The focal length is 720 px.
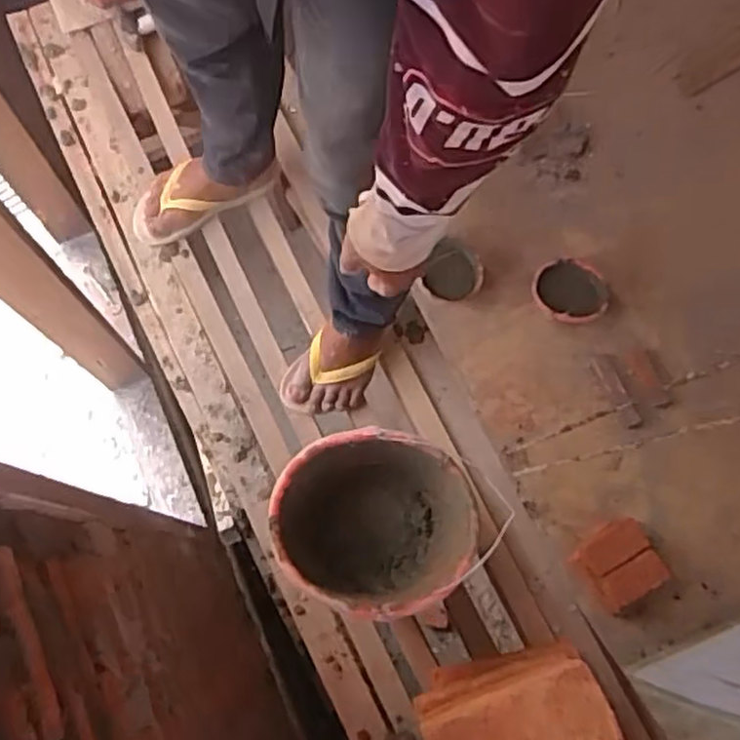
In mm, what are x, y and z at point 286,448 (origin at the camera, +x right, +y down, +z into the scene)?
(-134, 124, 1118)

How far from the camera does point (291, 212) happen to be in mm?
1245

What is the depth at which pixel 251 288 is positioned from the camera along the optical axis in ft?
3.960

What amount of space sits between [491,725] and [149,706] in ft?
1.563

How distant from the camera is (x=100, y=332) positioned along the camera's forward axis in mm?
1832

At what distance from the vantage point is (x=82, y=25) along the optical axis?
137.2cm

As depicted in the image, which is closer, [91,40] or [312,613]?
[312,613]

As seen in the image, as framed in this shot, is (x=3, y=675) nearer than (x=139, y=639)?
Yes

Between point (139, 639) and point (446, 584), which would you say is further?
point (139, 639)

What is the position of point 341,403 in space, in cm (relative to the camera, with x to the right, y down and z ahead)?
(-4.8, 5.2, 113.7)

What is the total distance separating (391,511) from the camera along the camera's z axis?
3.441 feet

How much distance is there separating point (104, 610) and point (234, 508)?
78.6 cm

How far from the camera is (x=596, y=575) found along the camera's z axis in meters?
2.765

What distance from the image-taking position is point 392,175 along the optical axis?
20.48 inches

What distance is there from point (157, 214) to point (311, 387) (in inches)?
15.91

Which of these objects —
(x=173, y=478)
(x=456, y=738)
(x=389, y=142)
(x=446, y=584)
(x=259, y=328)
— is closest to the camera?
(x=389, y=142)

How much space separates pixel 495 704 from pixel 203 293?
76.0cm

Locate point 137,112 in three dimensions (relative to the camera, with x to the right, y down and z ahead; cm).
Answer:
(-43.4, -47.9, 131.0)

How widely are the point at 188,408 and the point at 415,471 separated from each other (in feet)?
2.752

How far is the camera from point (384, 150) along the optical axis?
0.522 m

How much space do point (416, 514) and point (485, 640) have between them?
0.213 m

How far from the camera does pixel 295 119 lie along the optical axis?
1.231 metres

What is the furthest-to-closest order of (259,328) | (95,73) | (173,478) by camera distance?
(173,478) → (95,73) → (259,328)
